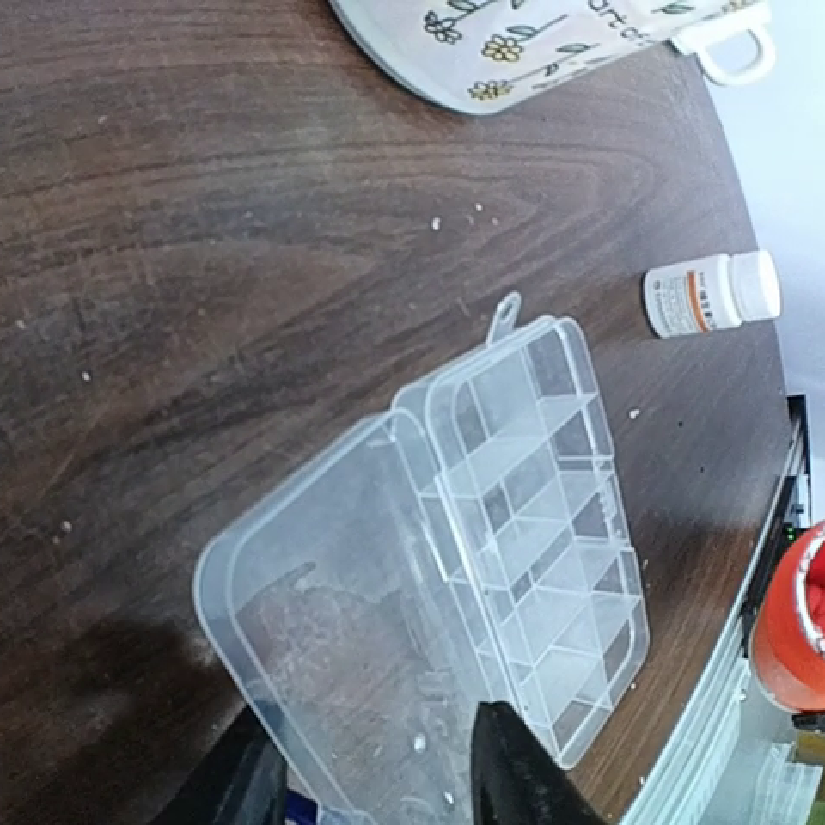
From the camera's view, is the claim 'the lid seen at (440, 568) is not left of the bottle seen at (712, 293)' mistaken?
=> yes
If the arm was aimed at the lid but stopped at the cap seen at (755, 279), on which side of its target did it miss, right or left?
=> right
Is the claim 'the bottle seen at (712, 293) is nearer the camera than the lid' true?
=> no
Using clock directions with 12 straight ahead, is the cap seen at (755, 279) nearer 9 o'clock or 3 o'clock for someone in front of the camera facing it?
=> 9 o'clock
